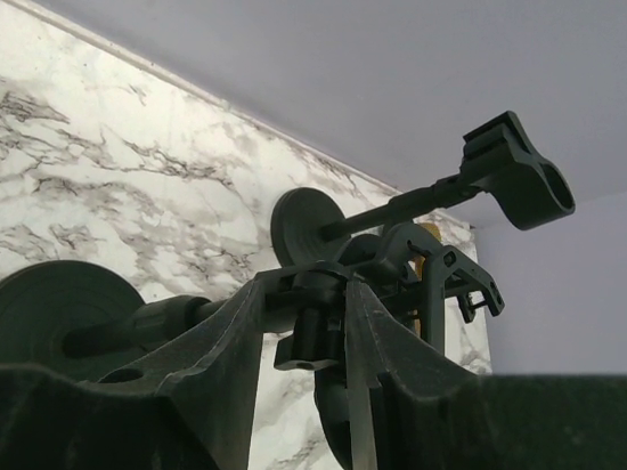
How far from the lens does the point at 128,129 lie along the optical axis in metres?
0.356

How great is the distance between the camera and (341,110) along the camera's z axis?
1.550 ft

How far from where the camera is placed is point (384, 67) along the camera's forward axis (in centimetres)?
41.0

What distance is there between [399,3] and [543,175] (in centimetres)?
16.9

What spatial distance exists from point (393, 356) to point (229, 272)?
321mm

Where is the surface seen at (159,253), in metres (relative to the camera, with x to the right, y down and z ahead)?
(-0.120, 0.015, 0.349)

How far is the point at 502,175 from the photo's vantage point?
1.042 ft

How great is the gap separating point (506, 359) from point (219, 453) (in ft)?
2.498

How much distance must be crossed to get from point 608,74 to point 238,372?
47.4 centimetres

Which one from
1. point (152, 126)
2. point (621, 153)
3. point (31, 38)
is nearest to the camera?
point (31, 38)

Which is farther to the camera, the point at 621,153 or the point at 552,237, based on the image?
the point at 552,237

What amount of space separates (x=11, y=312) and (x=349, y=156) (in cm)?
39.8

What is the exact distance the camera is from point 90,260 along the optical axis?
311 mm

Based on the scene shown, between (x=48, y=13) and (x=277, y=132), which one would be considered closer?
(x=48, y=13)

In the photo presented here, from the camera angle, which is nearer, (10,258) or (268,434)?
(10,258)

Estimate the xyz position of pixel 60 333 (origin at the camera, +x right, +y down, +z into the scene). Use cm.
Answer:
(-15.2, 5.9, 27.1)

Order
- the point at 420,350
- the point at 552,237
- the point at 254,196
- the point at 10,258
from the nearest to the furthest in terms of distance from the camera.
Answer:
the point at 420,350 → the point at 10,258 → the point at 254,196 → the point at 552,237

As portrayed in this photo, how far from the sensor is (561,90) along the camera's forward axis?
1.450 ft

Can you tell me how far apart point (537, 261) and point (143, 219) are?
25.67 inches

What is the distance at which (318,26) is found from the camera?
0.363 metres

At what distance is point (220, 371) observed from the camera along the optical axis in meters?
0.090

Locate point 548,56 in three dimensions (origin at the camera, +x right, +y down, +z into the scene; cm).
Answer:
(21.3, -16.2, 39.5)

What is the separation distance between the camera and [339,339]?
143 mm
